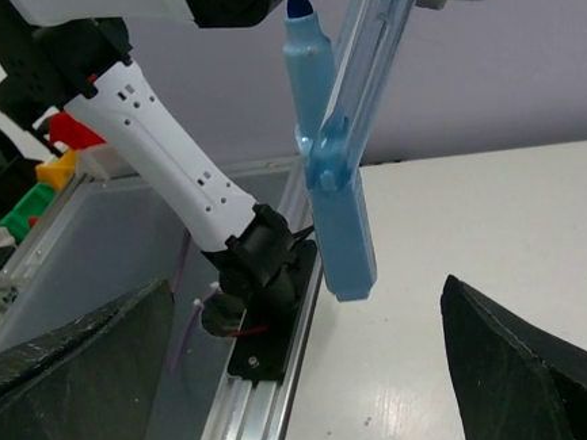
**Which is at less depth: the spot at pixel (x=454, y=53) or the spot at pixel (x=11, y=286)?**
The spot at pixel (x=454, y=53)

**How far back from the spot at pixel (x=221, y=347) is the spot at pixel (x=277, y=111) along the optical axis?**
About 16.4 cm

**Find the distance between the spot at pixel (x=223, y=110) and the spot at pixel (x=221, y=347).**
About 37.5 cm

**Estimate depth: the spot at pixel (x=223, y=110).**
About 83.6 cm

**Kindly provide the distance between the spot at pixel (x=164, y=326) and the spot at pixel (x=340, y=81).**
About 7.9 cm

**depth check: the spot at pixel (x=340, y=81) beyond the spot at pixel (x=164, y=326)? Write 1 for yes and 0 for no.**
0

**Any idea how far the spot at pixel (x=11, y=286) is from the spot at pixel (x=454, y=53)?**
About 75.2 cm

